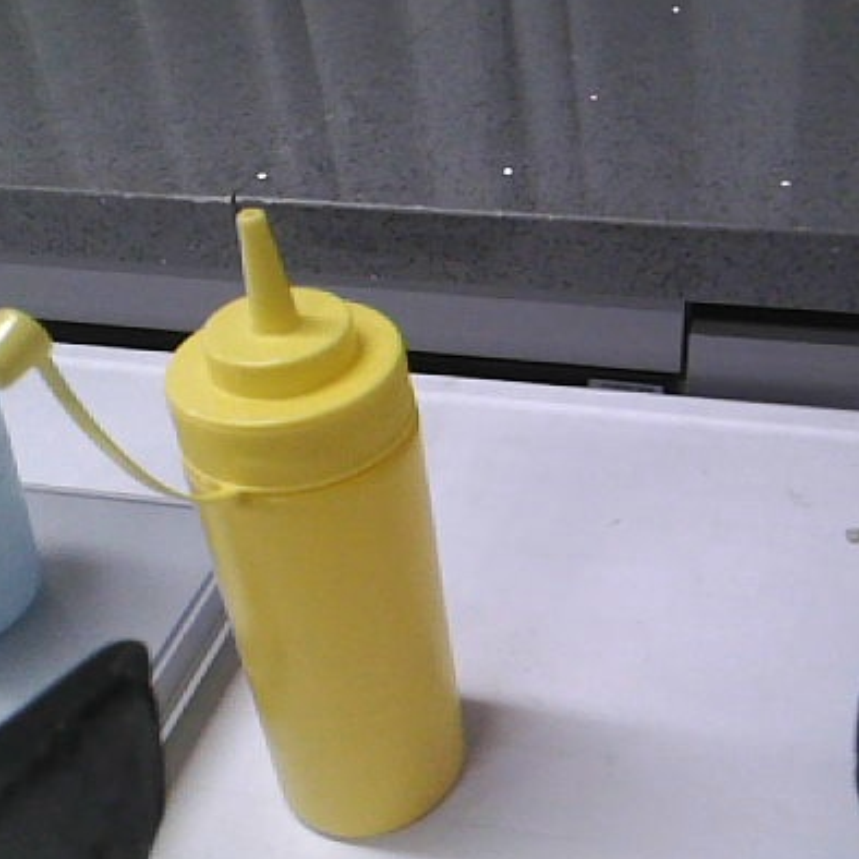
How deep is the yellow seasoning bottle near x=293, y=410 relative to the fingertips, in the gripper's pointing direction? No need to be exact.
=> 0.14 metres.
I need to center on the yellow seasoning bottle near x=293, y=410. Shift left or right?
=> Left.
